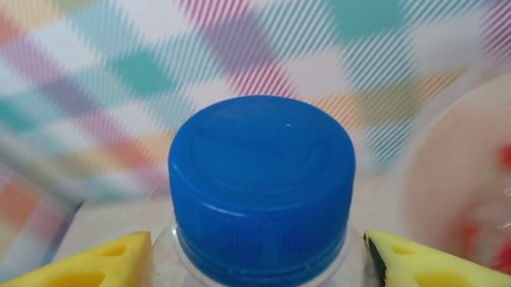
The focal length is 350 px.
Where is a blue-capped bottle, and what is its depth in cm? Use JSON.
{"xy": [253, 258], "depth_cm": 6.9}
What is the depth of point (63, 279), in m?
0.071
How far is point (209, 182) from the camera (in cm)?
7.1
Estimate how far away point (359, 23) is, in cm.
44.2
